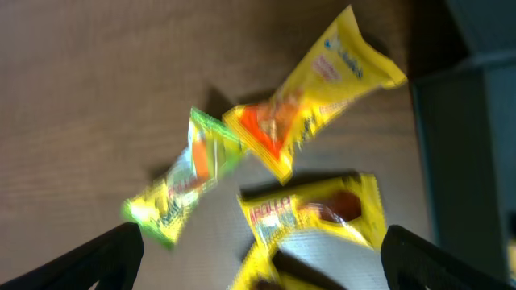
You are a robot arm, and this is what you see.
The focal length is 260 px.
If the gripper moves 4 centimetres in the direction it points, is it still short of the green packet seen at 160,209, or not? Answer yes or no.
Yes.
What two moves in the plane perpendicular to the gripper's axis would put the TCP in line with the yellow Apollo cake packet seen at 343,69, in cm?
Right: 5.5 centimetres, up: 4.2 centimetres.
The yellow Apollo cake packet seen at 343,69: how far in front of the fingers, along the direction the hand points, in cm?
Roughly 10.4 centimetres.
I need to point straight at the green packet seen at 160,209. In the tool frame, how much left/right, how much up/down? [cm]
Left: 8.0 centimetres, down: 6.7 centimetres.
